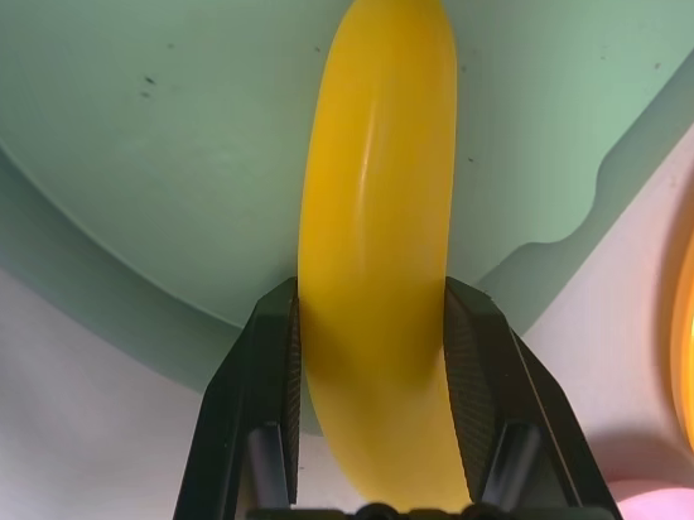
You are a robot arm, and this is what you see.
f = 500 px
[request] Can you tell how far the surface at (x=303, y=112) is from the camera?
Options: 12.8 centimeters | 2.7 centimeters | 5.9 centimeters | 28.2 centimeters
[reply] 12.8 centimeters
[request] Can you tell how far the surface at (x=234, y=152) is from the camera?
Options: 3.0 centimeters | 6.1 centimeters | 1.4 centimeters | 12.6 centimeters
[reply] 12.6 centimeters
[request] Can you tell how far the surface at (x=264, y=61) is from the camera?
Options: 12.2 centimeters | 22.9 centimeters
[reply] 12.2 centimeters
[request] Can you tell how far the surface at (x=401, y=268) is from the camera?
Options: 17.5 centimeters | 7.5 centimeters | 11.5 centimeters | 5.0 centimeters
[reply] 11.5 centimeters
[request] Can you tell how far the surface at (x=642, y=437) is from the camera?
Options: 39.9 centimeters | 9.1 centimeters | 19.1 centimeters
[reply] 19.1 centimeters
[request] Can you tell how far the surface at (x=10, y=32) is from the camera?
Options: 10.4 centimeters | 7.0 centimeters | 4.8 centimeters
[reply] 10.4 centimeters
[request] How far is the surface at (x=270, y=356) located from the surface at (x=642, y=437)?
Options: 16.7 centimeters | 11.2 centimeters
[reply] 16.7 centimeters
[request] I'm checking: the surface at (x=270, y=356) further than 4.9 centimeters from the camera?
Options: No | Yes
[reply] Yes
